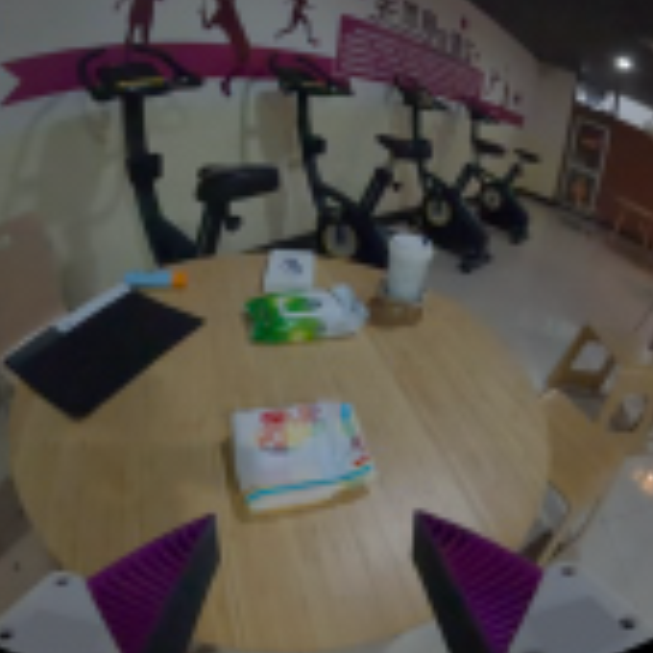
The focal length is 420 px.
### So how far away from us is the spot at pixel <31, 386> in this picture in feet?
1.8 ft

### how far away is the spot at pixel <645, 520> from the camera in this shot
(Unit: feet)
4.2 ft

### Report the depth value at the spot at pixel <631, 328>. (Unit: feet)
9.5 ft

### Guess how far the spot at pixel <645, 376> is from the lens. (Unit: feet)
4.8 ft

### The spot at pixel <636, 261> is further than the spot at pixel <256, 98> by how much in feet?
7.7 ft

